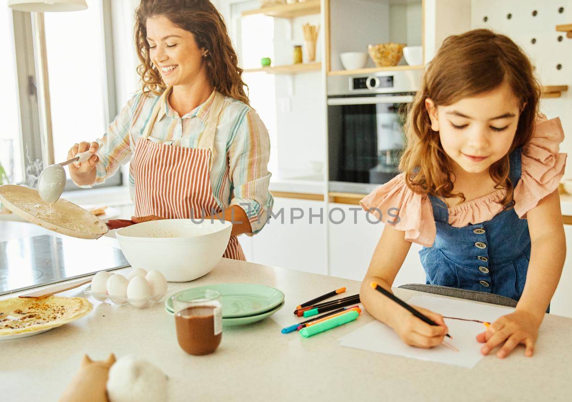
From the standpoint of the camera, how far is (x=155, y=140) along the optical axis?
6.46 feet

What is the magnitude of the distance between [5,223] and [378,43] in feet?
6.71

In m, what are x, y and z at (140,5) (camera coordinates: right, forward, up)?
(-0.43, 1.89, 0.58)

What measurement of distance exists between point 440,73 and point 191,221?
2.34 feet

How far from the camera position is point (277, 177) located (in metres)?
3.89

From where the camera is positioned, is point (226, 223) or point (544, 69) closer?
point (226, 223)

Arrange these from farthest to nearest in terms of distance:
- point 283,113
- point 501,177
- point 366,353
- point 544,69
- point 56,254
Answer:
point 283,113 > point 544,69 > point 56,254 > point 501,177 > point 366,353

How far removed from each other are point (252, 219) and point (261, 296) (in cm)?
60

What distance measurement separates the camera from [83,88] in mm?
4075

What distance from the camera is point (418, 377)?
0.90 m

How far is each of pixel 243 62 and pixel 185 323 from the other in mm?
3368

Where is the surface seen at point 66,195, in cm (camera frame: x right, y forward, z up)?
(-136, 392, 4)

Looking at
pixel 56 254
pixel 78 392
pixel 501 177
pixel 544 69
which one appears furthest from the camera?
pixel 544 69

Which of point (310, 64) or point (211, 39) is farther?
point (310, 64)

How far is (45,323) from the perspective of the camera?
3.63 feet

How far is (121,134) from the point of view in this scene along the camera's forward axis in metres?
2.10

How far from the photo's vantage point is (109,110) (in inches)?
165

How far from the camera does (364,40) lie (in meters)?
3.40

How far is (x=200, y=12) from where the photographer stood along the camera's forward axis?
6.09 feet

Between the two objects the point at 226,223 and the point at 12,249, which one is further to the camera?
the point at 12,249

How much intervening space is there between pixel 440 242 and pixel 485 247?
0.11 m

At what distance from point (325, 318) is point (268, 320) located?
0.11 metres

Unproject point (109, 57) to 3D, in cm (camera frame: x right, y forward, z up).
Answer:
(-115, 414, 93)
